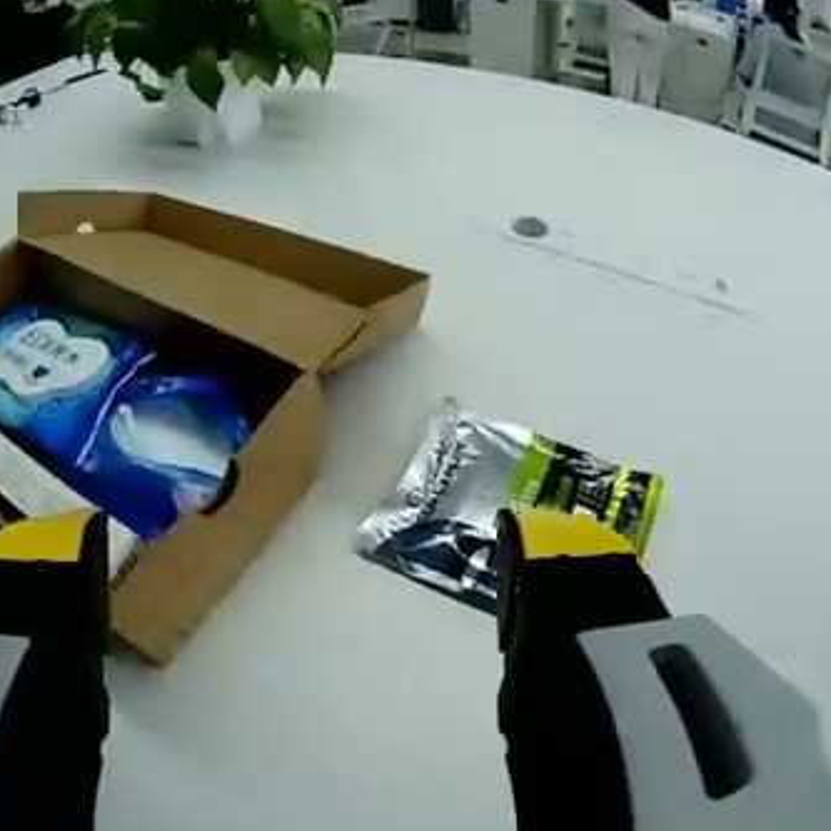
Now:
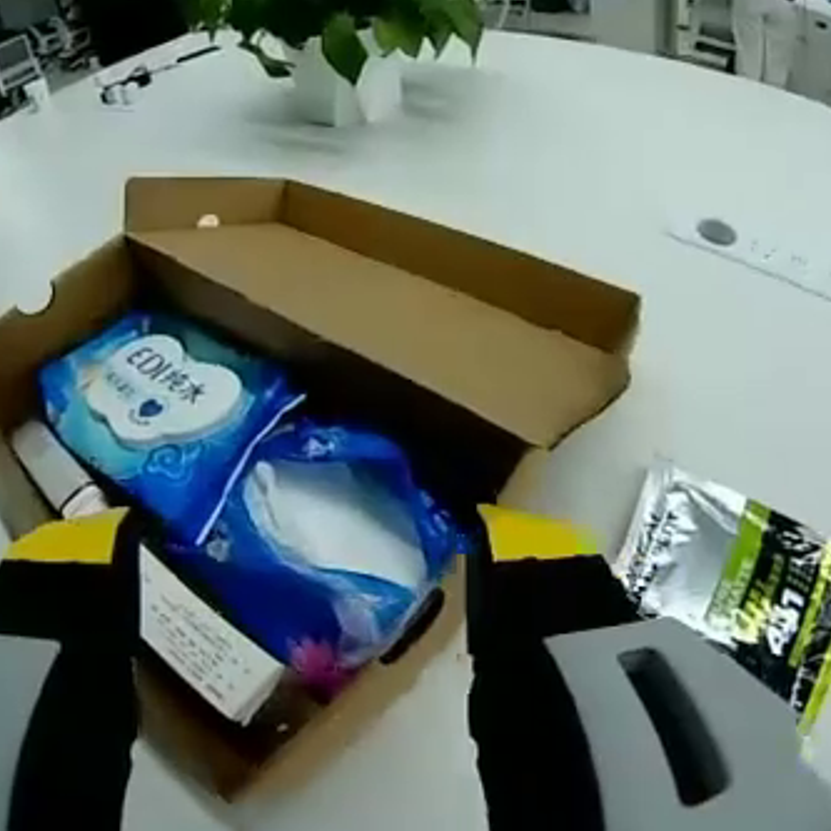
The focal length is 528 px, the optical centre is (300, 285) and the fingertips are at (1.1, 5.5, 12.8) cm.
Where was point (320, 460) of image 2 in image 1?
[164, 396]
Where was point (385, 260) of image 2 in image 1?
[225, 256]
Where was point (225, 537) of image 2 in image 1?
[96, 456]
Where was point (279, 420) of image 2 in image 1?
[135, 372]
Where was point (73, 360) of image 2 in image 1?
out of view
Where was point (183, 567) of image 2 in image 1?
[68, 481]
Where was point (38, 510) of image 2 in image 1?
out of view
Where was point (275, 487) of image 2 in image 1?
[132, 419]
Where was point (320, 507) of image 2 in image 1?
[164, 429]
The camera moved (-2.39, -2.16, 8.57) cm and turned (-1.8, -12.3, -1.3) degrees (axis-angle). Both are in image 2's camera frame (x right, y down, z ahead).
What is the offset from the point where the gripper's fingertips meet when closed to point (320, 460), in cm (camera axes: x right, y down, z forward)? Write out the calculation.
In image 1: (164, 396)
Lens distortion: small
With the camera's turn undone = (164, 396) rotated by (1.8, 12.3, 1.3) degrees = (278, 374)
Parallax in y = 374 - 460 = -86 px
Pixels from centre = 374 - 285 = 89 px
Depth = (focal length * move down - pixels from centre * move ahead) / parallax = (528 * (-2.16) - 89 * 8.57) / (-86) = (-1140.48 - 762.73) / (-86) = -1903.21 / (-86) = 22.1 cm
Right of the camera: about 0.9 cm
Down from the camera: about 7.6 cm
From the fingertips = (right, down, depth) - fingertips = (0.9, 7.6, 22.1) - (1.1, 5.5, 12.8) = (-0.2, 2.1, 9.3) cm
Would the fingertips close on that exact spot? no
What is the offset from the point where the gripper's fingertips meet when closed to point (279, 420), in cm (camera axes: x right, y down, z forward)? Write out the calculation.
In image 1: (135, 372)
Lens distortion: small
With the camera's turn undone = (135, 372) rotated by (1.8, 12.3, 1.3) degrees = (252, 349)
Parallax in y = 349 - 420 = -71 px
Pixels from centre = 349 - 285 = 64 px
Depth = (focal length * move down - pixels from centre * move ahead) / parallax = (528 * (-2.16) - 64 * 8.57) / (-71) = (-1140.48 - 548.48) / (-71) = -1688.96 / (-71) = 23.8 cm
Right of the camera = (x - centre x) * depth / focal length = (279 - 300) * 23.8 / 528 = -0.9 cm
Down from the camera = (y - centre y) * depth / focal length = (420 - 285) * 23.8 / 528 = 6.1 cm
From the fingertips = (right, down, depth) - fingertips = (-0.9, 6.1, 23.8) - (1.1, 5.5, 12.8) = (-2.0, 0.6, 11.0) cm
Would the fingertips close on that exact spot? no
